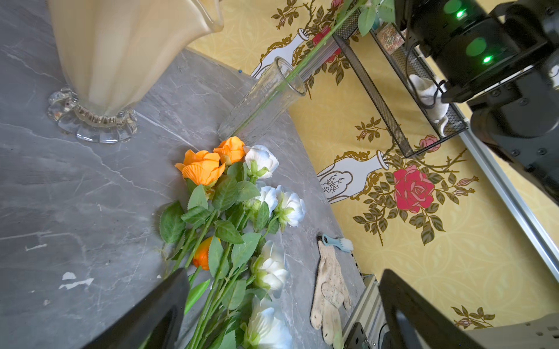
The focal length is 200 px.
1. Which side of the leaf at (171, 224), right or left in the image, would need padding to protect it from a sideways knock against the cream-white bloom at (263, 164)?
right
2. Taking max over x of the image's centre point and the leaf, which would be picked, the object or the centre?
the centre
